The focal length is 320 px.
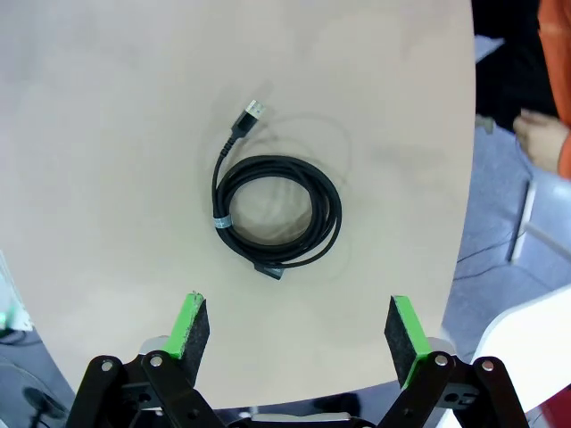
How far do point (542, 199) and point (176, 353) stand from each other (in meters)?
2.064

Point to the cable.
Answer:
[276,209]

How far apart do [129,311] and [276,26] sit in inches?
14.04

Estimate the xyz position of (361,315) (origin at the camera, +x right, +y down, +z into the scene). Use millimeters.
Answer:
(99, 123, 402)

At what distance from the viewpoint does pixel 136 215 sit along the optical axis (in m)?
0.312

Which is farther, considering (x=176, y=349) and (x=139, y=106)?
(x=139, y=106)

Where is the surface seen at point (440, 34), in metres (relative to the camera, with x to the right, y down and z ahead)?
(0.165, -0.199, 0.277)

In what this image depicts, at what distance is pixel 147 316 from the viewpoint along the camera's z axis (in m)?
0.361

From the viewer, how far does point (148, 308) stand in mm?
357

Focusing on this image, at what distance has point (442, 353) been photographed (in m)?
0.092

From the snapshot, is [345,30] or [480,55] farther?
[480,55]

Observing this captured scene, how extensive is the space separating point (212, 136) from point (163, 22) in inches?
4.83

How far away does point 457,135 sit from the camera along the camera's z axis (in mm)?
324

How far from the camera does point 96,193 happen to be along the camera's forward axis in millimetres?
296

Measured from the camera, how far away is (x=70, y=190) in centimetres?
29.0

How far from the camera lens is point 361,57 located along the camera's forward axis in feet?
0.922

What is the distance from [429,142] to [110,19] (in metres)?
0.353

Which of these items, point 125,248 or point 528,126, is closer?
point 125,248
